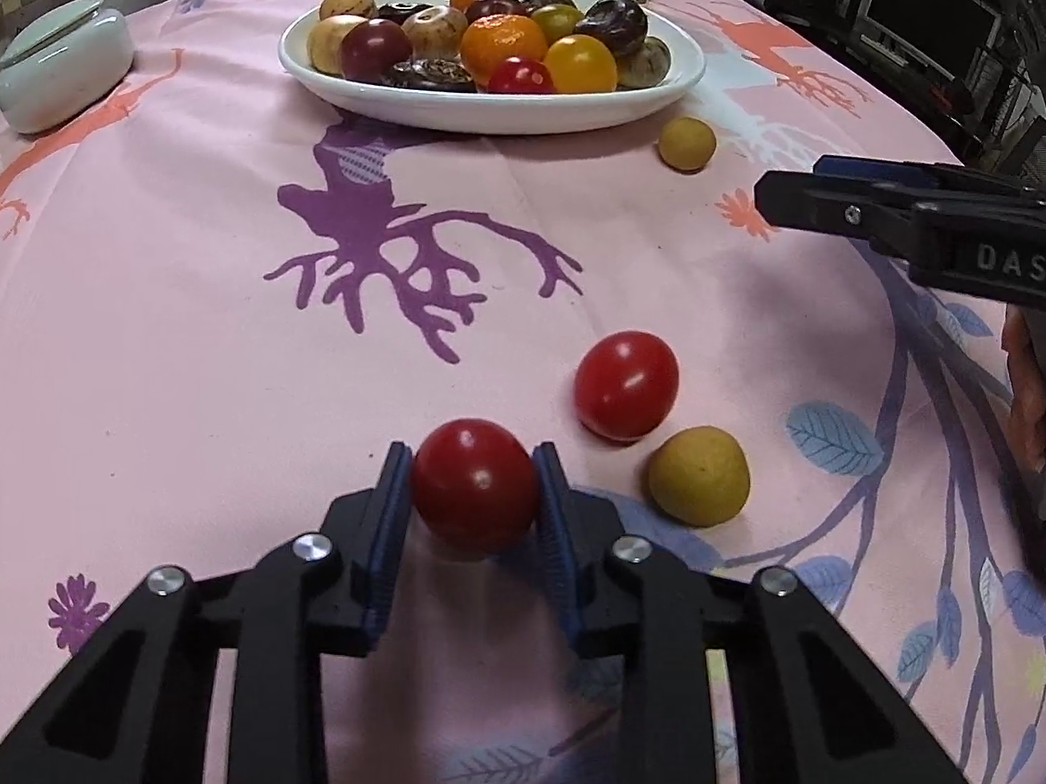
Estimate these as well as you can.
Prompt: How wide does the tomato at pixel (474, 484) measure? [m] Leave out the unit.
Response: 0.03

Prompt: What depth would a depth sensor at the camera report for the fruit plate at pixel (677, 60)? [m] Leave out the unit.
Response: 0.25

